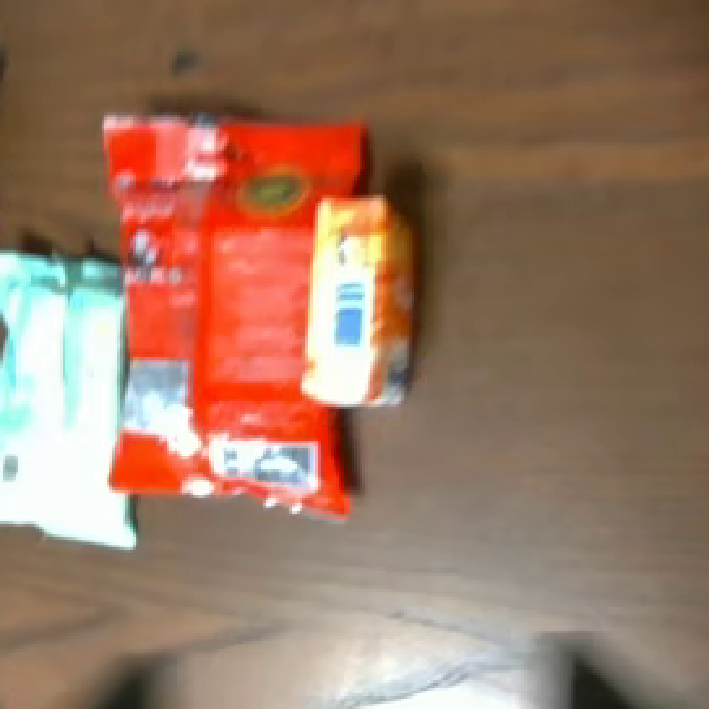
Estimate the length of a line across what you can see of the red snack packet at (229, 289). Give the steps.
Real span ≈ 15.7 cm
Edge pixels: (223, 493), (235, 120)
Span in pixels = √((235 − 223)² + (493 − 120)²) = 373 px
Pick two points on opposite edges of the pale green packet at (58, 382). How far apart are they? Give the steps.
Real span ≈ 12.6 cm
Edge pixels: (52, 535), (64, 261)
Span in pixels = √((64 − 52)² + (535 − 261)²) = 274 px
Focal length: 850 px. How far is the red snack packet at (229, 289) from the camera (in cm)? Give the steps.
Depth = focal length × real span / span in pixels = 850 × 15.7 / 373 = 35.8 cm
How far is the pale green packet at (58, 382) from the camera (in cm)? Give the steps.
Depth = focal length × real span / span in pixels = 850 × 12.6 / 274 = 39.1 cm
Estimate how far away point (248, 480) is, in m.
0.348
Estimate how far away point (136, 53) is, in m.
0.393
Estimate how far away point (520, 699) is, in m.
0.334
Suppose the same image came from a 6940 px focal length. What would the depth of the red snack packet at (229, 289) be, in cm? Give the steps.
Depth = focal length × real span / span in pixels = 6940 × 15.7 / 373 = 292.1 cm
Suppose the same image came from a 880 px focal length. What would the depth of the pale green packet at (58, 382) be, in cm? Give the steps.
Depth = focal length × real span / span in pixels = 880 × 12.6 / 274 = 40.5 cm
